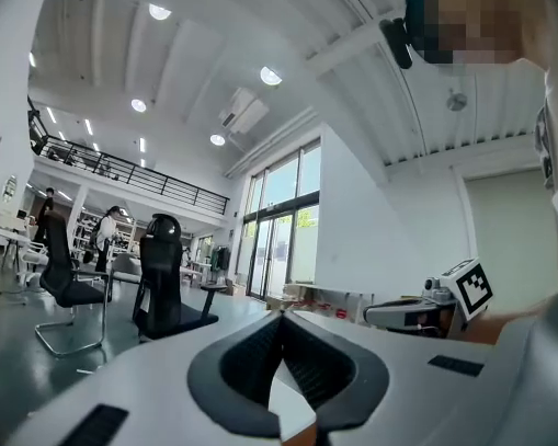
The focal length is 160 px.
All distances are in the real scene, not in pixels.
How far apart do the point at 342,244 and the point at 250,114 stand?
14.477 ft

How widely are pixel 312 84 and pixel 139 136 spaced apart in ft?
21.33

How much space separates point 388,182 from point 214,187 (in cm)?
612.3

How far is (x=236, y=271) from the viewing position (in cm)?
540.1

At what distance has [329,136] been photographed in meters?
3.46

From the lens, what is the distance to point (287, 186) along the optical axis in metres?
4.58

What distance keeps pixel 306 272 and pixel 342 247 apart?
110.6cm

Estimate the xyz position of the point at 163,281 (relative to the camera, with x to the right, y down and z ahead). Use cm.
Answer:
(-73.4, 36.5, 89.7)

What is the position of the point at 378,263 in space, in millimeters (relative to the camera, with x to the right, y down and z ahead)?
(1429, 575, 2118)

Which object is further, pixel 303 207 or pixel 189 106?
pixel 189 106

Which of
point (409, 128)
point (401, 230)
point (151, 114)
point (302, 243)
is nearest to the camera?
point (409, 128)

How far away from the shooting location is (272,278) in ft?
13.44

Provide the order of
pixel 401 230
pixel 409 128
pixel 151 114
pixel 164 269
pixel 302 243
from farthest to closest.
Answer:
pixel 151 114 > pixel 302 243 > pixel 401 230 > pixel 409 128 > pixel 164 269

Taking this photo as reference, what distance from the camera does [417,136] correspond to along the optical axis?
1594 millimetres

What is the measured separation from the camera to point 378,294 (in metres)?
1.99

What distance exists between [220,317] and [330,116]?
322.0 centimetres

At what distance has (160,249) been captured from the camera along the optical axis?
0.92 metres

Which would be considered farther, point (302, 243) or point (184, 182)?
point (184, 182)

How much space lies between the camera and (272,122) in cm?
482.6

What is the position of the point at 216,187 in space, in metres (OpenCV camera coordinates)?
(-2.579, -1.462, 6.560)

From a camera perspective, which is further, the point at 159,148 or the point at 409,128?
the point at 159,148

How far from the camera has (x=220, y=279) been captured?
4879 mm

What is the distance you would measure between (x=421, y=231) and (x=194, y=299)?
429.4 centimetres
